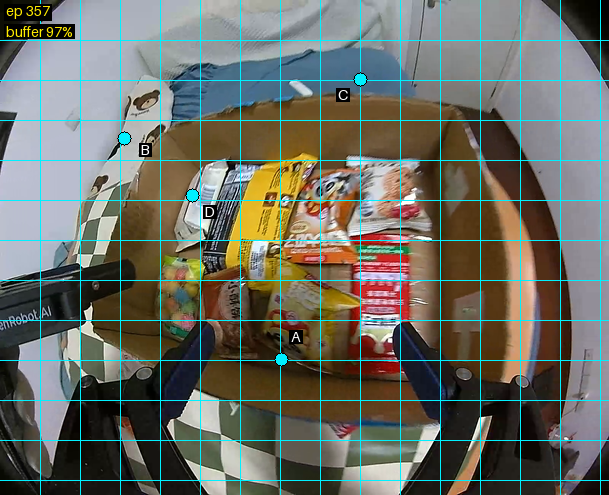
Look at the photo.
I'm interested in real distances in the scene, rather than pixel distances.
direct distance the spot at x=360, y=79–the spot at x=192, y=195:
972 mm
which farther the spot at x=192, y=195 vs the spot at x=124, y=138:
the spot at x=124, y=138
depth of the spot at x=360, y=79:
795 mm
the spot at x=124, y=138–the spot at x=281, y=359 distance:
1244 mm
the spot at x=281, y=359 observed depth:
209 mm
